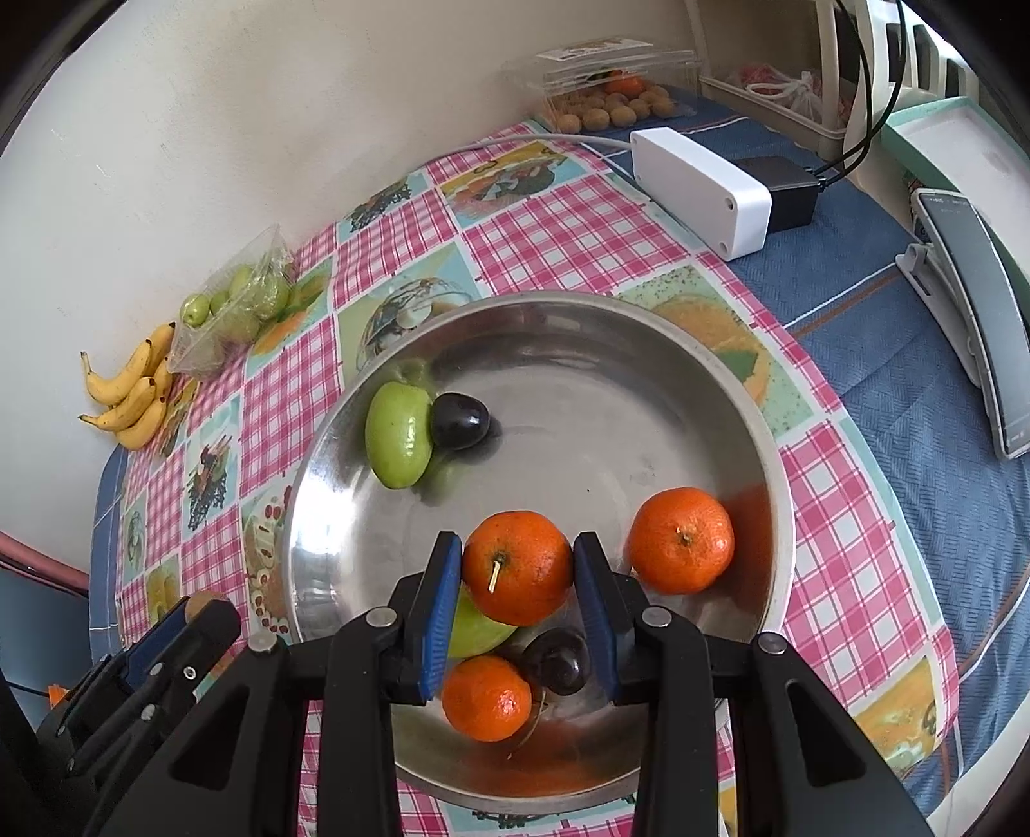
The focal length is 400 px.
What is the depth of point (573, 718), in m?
0.133
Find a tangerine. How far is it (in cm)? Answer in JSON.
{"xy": [681, 533], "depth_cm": 12.0}
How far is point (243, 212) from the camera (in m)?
0.330
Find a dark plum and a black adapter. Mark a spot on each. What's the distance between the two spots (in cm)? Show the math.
Dark plum: at (459, 420), depth ~ 18.6 cm
Black adapter: at (795, 190), depth ~ 15.6 cm
Offset across the image ~ 24.3 cm
Depth offset = 18.6 - 15.6 = 3.0 cm
Total distance = sqrt(offset across the image**2 + depth offset**2) = sqrt(24.3**2 + 3.0**2) = 24.5 cm
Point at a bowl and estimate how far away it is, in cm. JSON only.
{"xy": [609, 405], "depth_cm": 18.0}
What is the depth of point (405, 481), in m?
0.185
